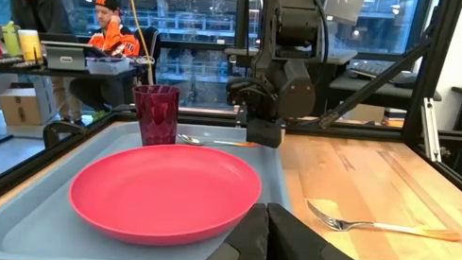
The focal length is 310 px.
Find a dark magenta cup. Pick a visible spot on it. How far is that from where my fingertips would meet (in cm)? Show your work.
Where the fingertips would meet: pixel (264, 217), depth ≈ 11.0 cm
Dark magenta cup: pixel (156, 97), depth ≈ 58.8 cm
Ahead = object depth − fingertip depth = 58.8 − 11.0 = 47.8 cm
Right of the fingertips ≈ -16.3 cm
Down from the fingertips ≈ -14.6 cm
Distance = √(ahead² + right² + down²) = √(47.8² + (-16.3)² + (-14.6)²) = 52.6 cm
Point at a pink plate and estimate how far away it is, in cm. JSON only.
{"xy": [161, 194], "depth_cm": 46.1}
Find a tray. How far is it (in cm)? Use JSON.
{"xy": [35, 233], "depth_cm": 36.3}
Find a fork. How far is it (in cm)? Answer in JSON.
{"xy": [339, 225], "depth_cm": 42.1}
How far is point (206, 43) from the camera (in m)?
3.334
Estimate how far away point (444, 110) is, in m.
2.766
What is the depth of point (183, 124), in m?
0.705
